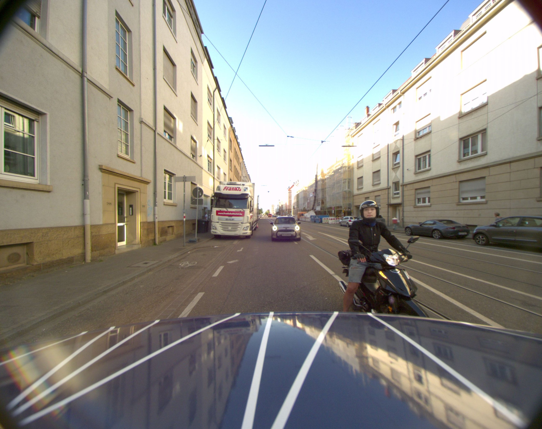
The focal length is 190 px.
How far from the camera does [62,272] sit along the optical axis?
4.96 metres

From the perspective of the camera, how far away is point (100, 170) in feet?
19.7

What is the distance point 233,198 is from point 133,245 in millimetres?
5502

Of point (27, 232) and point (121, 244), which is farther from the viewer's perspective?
point (121, 244)

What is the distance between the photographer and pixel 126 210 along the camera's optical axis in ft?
25.6

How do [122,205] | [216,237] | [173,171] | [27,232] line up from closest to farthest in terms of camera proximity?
[27,232] → [122,205] → [173,171] → [216,237]

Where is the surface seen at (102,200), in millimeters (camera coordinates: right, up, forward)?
(-5544, 513, 6210)

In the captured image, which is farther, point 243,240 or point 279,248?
point 243,240

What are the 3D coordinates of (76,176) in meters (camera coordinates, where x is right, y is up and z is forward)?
(-5.50, 1.14, 5.36)

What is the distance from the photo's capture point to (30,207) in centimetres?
430

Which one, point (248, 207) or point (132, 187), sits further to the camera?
point (248, 207)

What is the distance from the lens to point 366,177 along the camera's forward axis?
1071 inches

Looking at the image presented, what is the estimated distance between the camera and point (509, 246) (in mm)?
8542

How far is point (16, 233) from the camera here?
406 cm

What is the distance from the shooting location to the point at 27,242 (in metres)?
4.23

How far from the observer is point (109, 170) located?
258 inches

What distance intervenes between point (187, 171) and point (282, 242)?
321 inches

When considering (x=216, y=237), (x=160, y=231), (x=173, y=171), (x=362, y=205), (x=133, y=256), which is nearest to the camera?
(x=133, y=256)

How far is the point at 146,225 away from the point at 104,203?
7.75 feet

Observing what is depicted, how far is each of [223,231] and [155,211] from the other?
3742 mm

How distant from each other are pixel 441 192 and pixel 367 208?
11.7 metres

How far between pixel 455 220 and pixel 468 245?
18.7ft

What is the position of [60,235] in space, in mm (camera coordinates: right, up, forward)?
(-5448, -499, 4914)
